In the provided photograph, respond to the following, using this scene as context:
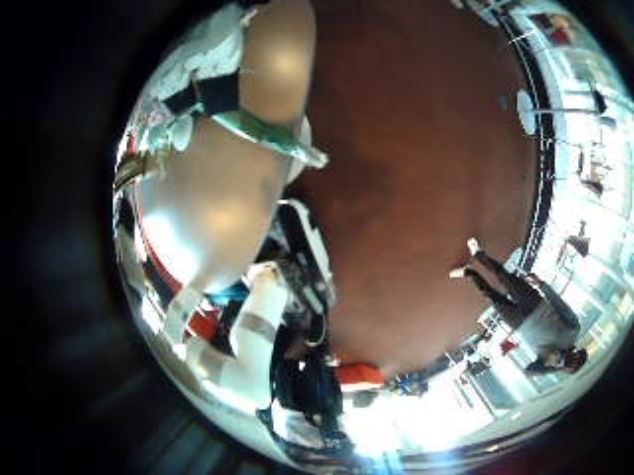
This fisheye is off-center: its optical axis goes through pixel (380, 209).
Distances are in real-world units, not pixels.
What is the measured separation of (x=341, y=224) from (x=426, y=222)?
71.3cm

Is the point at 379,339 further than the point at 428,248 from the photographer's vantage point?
Yes

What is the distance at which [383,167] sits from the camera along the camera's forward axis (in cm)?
104.7

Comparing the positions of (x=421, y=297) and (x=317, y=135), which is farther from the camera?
(x=421, y=297)

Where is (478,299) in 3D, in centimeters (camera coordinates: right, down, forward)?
(163.6, 152.0, 194.9)

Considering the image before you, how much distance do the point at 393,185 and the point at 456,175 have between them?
58.9 cm

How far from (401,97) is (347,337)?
2.628 meters

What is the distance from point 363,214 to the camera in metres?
1.108

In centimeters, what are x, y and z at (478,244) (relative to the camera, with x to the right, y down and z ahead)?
(112.7, 40.8, 149.6)

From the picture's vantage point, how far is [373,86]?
2.840ft

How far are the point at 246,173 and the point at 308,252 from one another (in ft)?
2.166

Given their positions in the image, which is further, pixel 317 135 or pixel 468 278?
pixel 468 278

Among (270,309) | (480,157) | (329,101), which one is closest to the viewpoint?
(270,309)

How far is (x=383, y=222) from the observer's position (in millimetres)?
1163

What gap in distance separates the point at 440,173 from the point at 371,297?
4.439ft

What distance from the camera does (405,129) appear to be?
1.003 meters

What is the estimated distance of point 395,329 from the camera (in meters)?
1.643

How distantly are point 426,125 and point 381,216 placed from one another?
0.795 m

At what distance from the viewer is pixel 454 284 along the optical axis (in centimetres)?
161.2

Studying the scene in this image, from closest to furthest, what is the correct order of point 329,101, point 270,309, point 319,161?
1. point 319,161
2. point 270,309
3. point 329,101

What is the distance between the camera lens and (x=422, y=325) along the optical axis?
1.763 meters

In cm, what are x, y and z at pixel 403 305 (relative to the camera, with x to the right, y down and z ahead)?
(25.9, 111.1, 151.0)

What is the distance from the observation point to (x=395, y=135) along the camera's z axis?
100.0cm
